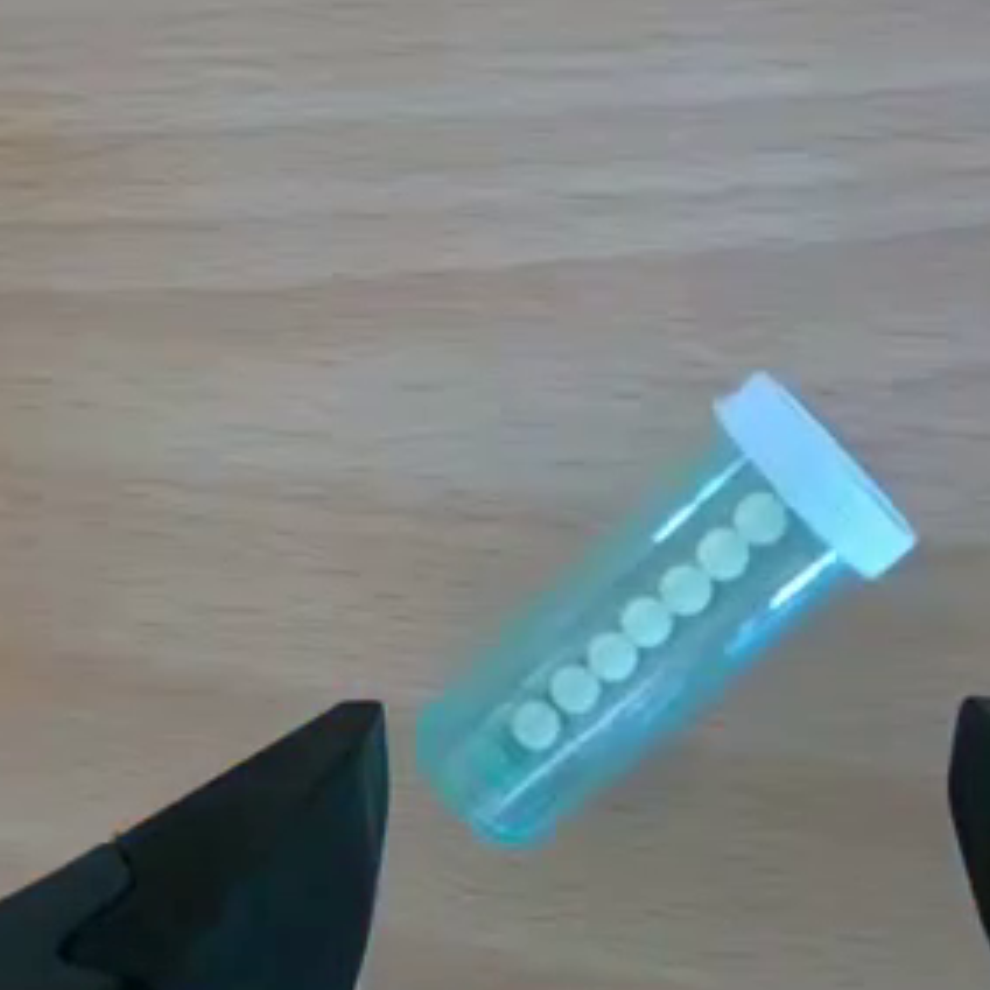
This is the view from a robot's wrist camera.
Answer: to be horizontally centred in the photo, the small teal bottle at pixel column 771, row 529 moves left.
The translation of the white cap at pixel column 823, row 484 that puts it where the small teal bottle at pixel column 771, row 529 is, in camera coordinates, is 6 mm to the left, 6 mm down and 1 mm forward.
